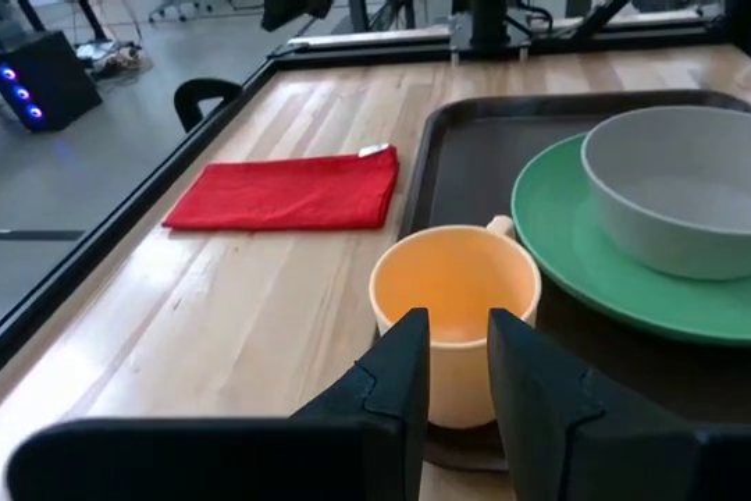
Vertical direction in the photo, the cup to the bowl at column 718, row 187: up.
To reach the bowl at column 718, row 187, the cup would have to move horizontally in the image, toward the right.
